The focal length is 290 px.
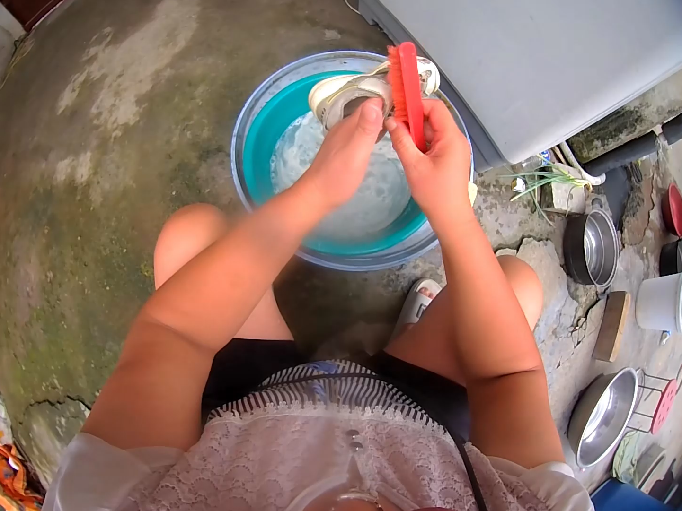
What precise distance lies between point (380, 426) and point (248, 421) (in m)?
0.12

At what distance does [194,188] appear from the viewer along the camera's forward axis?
30.41 inches

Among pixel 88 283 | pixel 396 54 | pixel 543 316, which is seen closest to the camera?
pixel 396 54

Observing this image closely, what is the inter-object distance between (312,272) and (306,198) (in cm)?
55.8

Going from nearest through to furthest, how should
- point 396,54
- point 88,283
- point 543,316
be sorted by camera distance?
point 396,54, point 88,283, point 543,316

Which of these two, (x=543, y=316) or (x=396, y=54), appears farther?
(x=543, y=316)

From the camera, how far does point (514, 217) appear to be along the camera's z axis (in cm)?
86.8

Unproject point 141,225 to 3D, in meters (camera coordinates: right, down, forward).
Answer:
(-0.629, -0.090, 0.765)

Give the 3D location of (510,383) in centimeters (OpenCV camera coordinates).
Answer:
(19.9, 15.2, 27.5)

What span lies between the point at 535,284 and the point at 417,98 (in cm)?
29.9

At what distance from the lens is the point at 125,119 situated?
784 mm

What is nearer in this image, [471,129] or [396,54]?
[396,54]

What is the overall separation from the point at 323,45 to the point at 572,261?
1252mm

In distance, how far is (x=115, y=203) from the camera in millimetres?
761

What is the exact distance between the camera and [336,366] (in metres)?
0.41

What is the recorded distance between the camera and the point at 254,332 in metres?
0.39

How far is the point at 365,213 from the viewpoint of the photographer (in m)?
0.53

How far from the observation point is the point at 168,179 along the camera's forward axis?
2.536ft

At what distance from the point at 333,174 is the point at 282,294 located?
614 mm

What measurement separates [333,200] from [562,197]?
986 millimetres

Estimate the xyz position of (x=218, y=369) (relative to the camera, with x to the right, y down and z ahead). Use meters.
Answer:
(-0.333, 0.321, 0.711)

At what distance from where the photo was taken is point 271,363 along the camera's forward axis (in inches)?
29.85
